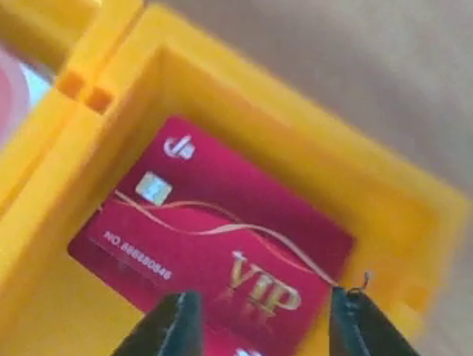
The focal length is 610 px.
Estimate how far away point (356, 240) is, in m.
0.228
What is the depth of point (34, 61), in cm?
24.9
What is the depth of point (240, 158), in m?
0.228
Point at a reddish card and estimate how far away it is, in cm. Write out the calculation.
Position in the image: (195, 220)
Edges: (124, 178), (311, 324)
Size in the image = √((311 - 124)² + (324 - 178)²) = 237 px
Physical size ≈ 8.5 cm
Distance = focal length × physical size / size in the image = 610 × 8.5 / 237 = 21.9 cm
